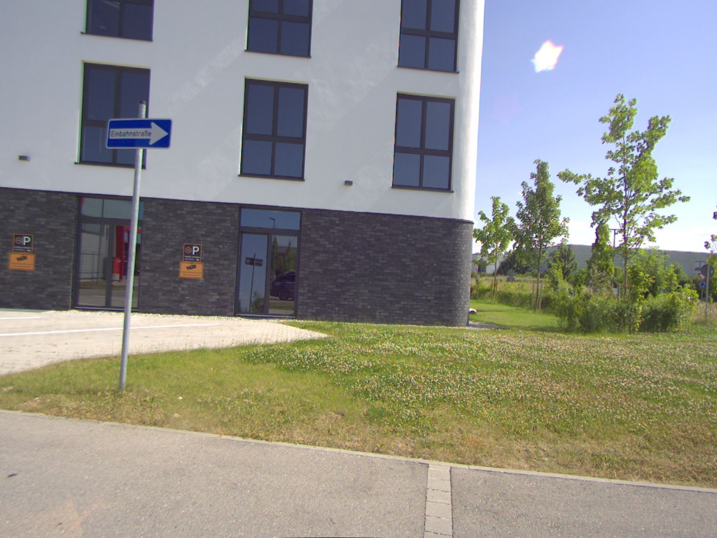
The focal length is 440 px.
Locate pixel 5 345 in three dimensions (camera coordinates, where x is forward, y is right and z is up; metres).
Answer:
(5.93, -4.96, -1.04)

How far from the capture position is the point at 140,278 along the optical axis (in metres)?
11.1

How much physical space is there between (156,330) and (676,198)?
14.8 meters

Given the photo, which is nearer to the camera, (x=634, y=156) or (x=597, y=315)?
(x=597, y=315)

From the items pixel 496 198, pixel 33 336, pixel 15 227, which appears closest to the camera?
pixel 33 336

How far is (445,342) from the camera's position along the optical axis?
8.17 m

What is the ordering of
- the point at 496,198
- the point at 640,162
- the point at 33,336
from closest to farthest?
the point at 33,336 < the point at 640,162 < the point at 496,198

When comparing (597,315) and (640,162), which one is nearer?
(597,315)

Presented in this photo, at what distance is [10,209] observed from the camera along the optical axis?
10560 mm

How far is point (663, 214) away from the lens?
14164mm

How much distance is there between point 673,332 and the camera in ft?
37.5

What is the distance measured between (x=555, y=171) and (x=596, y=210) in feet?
5.80

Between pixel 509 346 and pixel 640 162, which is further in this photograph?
pixel 640 162

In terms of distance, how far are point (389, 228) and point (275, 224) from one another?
121 inches

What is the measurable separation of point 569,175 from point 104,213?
1380cm

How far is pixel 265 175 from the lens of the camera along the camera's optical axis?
1160 centimetres

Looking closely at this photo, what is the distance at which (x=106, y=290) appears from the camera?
11192 millimetres

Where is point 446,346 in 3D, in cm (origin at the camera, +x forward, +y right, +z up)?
(784, 153, -130)

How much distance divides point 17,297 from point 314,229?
762 centimetres

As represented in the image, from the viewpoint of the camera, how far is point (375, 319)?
11.7 meters

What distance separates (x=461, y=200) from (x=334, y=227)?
12.0ft

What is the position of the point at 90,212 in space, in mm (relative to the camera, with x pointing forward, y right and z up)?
(11017, -6913, 1398)

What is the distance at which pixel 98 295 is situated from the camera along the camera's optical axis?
11305 mm
